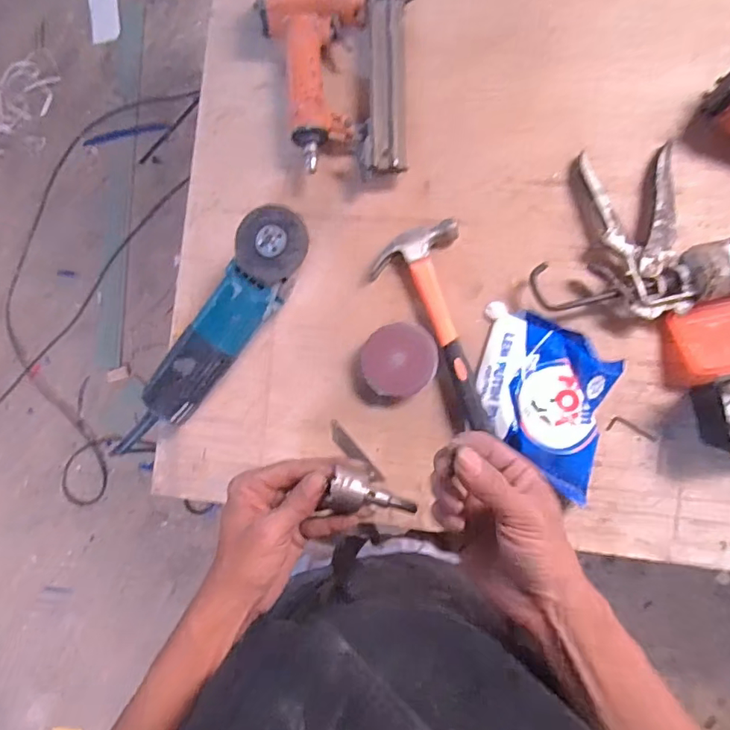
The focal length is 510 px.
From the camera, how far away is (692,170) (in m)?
0.557

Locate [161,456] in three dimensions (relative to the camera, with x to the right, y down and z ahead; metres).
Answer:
(-0.236, 0.106, 0.585)

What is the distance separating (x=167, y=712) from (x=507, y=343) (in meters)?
0.443

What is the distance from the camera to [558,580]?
0.348 m

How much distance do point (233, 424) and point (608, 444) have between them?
0.408 meters

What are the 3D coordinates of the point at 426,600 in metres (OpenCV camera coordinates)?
(0.047, 0.182, 0.400)

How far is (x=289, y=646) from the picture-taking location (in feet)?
1.141

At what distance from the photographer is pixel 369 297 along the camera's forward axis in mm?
588

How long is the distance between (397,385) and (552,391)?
159mm

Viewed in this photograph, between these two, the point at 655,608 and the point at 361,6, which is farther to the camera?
the point at 655,608

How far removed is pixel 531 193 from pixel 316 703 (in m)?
0.526

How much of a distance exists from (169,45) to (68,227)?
0.577m

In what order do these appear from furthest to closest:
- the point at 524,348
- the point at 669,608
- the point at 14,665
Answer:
the point at 14,665
the point at 669,608
the point at 524,348

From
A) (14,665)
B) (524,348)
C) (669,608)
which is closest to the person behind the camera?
(524,348)

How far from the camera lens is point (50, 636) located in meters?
1.356

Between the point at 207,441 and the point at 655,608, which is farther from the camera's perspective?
the point at 655,608

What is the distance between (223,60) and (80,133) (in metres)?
1.070

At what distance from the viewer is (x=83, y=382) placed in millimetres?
1385

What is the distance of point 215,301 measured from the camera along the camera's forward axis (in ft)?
1.751

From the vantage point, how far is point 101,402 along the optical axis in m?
1.379

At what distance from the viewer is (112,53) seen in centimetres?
141.6

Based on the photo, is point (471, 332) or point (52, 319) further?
point (52, 319)

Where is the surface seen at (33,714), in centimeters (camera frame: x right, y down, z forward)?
(-89.9, 94.8, 135.1)
